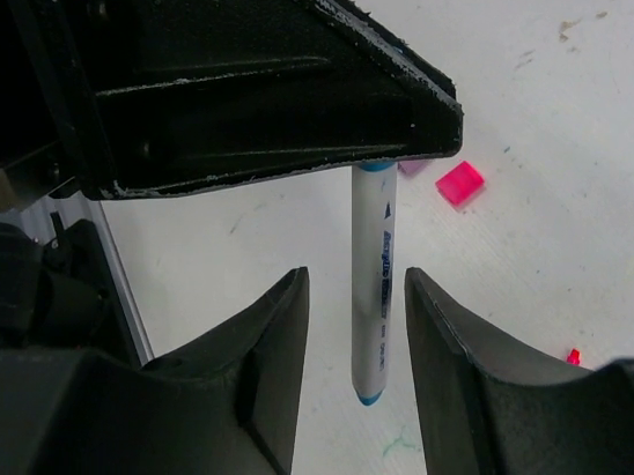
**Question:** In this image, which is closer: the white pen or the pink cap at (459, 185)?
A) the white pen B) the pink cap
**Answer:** A

